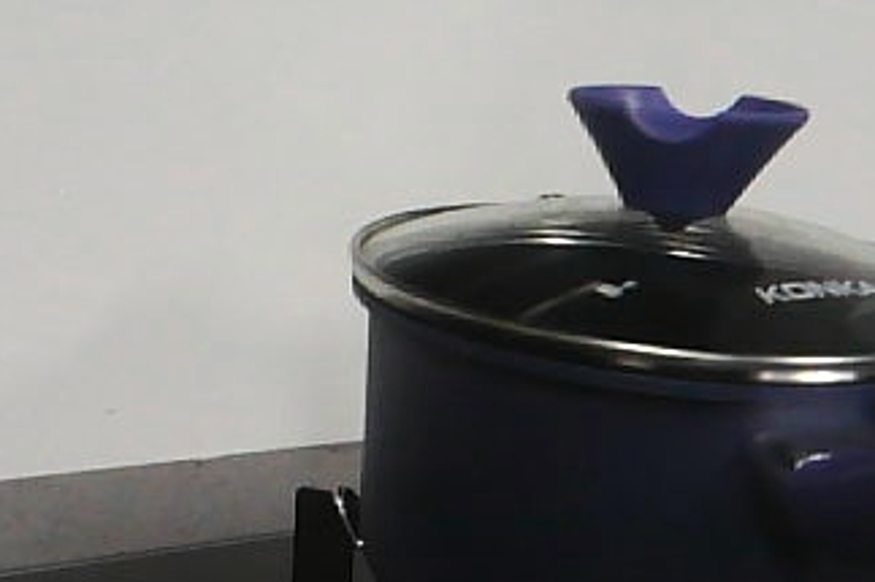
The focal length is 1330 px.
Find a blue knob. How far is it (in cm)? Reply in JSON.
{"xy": [689, 150], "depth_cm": 32.9}
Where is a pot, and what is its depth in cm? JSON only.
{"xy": [621, 502], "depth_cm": 29.4}
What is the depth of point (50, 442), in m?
0.565
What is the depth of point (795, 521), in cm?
28.4
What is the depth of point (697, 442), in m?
0.288
